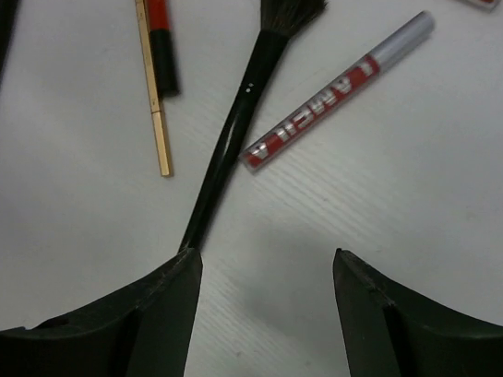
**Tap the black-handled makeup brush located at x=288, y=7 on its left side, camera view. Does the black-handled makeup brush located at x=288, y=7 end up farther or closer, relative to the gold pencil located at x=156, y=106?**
Farther

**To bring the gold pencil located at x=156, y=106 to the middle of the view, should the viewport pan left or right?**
Left

